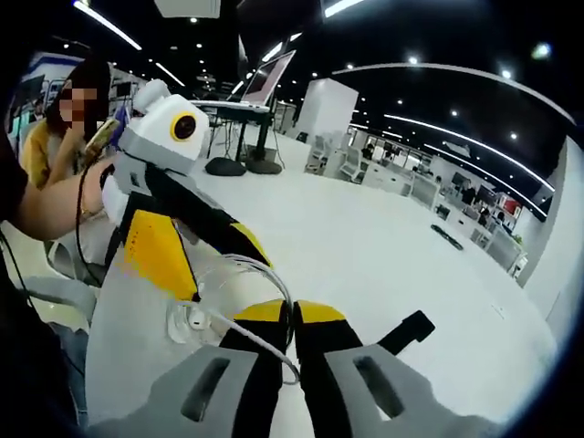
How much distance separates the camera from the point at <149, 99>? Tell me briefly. 11 centimetres from the camera.
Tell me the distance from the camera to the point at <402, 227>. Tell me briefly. Roughly 44 centimetres from the viewpoint.
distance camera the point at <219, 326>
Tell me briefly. Estimated at 12 centimetres.
